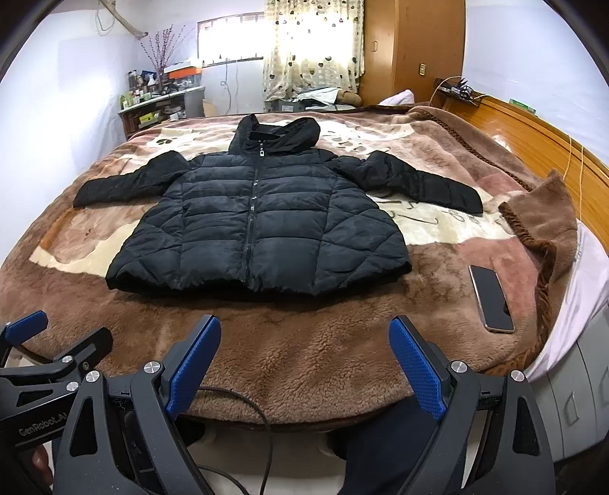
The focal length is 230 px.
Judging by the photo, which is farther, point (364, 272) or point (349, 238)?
point (349, 238)

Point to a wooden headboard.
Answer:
(540,133)

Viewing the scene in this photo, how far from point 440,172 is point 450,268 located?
17.13 inches

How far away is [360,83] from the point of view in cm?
163.9

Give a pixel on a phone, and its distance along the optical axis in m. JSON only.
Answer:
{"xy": [491, 299], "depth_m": 0.317}

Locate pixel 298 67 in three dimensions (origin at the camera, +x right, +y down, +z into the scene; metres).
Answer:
(-0.031, -1.666, 1.582)

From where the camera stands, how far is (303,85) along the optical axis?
172.7 cm

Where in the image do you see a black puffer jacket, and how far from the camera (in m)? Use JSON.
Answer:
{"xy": [259, 225], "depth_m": 0.395}

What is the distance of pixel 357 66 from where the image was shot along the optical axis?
1.508 meters

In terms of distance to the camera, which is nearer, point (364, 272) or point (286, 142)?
point (364, 272)

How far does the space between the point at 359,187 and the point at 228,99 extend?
78.49 inches

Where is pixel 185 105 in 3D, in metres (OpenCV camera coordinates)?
(-0.950, -1.233, 1.454)

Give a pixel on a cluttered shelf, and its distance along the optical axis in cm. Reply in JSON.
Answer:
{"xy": [160, 102], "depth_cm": 146.5}

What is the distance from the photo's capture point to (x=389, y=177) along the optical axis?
20.87 inches

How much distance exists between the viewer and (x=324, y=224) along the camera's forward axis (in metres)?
0.408

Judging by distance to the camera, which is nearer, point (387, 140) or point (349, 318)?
point (349, 318)

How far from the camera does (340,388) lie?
0.758 ft

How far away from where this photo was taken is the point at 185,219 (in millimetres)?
410

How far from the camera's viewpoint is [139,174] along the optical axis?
0.529 metres

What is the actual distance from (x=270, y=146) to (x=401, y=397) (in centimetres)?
68.4

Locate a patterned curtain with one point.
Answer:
(312, 50)

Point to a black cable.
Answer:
(271,444)

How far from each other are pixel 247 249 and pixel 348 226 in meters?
0.171
